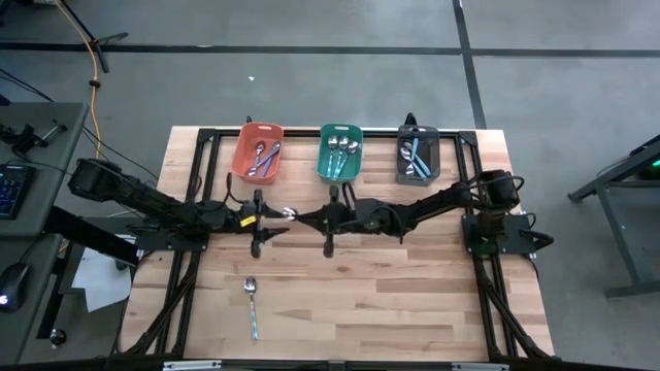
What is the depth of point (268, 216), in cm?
92.1
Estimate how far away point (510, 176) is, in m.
0.688
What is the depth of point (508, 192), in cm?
67.0
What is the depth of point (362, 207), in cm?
74.9
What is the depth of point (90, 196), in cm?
70.4
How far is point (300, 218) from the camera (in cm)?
85.2
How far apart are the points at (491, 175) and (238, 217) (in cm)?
61.6
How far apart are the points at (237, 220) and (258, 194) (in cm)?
8.9
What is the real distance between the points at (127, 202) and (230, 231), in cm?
25.1
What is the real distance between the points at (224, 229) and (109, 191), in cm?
27.2
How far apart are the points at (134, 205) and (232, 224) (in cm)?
23.6
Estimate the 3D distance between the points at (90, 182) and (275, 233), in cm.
43.4
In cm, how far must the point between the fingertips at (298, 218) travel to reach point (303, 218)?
1.7
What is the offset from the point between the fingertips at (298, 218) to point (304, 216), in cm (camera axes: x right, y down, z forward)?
1.7, -0.6, -0.8
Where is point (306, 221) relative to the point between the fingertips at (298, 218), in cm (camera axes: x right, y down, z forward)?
2.3, 0.4, -1.4
